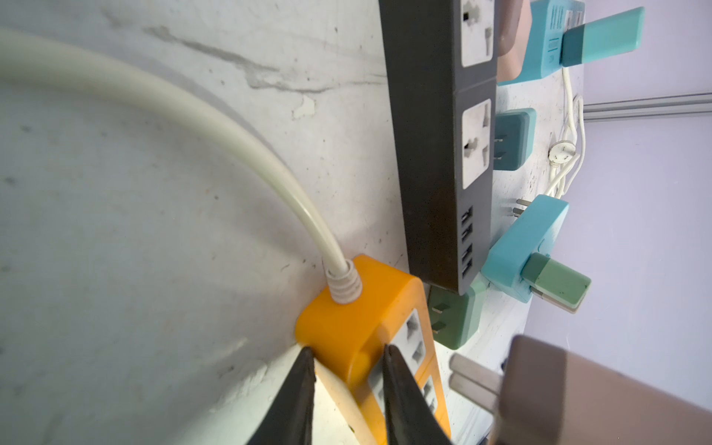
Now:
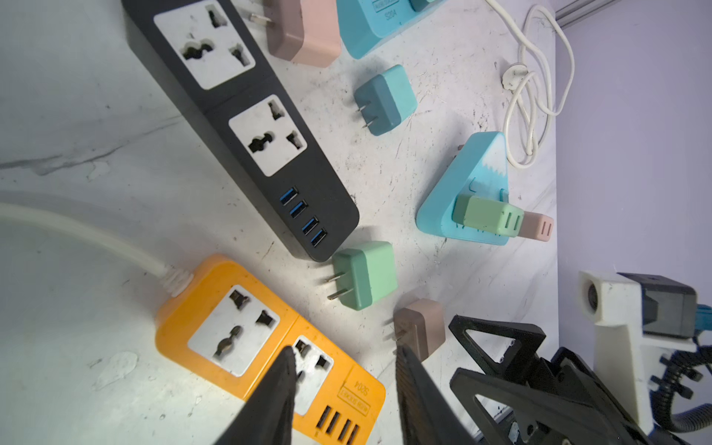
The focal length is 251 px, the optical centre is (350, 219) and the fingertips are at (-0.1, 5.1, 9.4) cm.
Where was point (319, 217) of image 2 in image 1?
[473, 246]
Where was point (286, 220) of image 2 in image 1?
[459, 241]
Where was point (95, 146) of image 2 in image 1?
[311, 75]
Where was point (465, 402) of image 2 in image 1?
out of view
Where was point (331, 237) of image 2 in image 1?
[471, 270]
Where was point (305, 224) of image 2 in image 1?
[465, 250]
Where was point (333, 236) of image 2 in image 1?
[472, 270]
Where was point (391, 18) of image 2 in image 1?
[550, 62]
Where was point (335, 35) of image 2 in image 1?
[522, 58]
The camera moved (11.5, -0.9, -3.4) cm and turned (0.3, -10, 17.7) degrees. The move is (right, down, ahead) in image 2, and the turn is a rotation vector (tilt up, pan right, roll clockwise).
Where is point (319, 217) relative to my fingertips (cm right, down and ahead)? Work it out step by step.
Same point in image 1: (473, 246)
Lens distortion: small
With the camera's turn undone = (473, 246) rotated by (-0.3, 10, -17.7) degrees = (535, 200)
Disparity in x = 535 − 319 = 216 px
Pixels from centre = 535 − 350 = 185 px
Depth = (focal length × move right − pixels from centre × move ahead) / disparity = (251 × 11.5 − 185 × (-3.4)) / 216 = (2886.5 − (-629)) / 216 = 3515.5 / 216 = 16.3 cm
Right of the camera = (x − centre x) × depth / focal length = (319 − 350) × 16.3 / 251 = -2.0 cm
Down from the camera = (y − centre y) × depth / focal length = (217 − 219) × 16.3 / 251 = -0.1 cm
Offset = (right, down, depth) − fingertips = (-2.0, -0.1, 16.3) − (-0.1, 5.1, 9.4) = (-1.9, -5.2, 6.9) cm
Between the fingers? no
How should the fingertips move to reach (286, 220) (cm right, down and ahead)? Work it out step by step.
Same point in image 1: (459, 241)
Lens distortion: small
With the camera's turn undone = (459, 241) rotated by (-0.3, 10, -17.7) degrees = (517, 200)
Disparity in x = 517 − 286 = 231 px
Pixels from centre = 517 − 350 = 167 px
Depth = (focal length × move right − pixels from centre × move ahead) / disparity = (251 × 11.5 − 167 × (-3.4)) / 231 = (2886.5 − (-567.8)) / 231 = 3454.3 / 231 = 15.0 cm
Right of the camera = (x − centre x) × depth / focal length = (286 − 350) × 15.0 / 251 = -3.8 cm
Down from the camera = (y − centre y) × depth / focal length = (220 − 219) × 15.0 / 251 = 0.1 cm
Offset = (right, down, depth) − fingertips = (-3.8, 0.1, 15.0) − (-0.1, 5.1, 9.4) = (-3.7, -5.0, 5.6) cm
Between the fingers? no
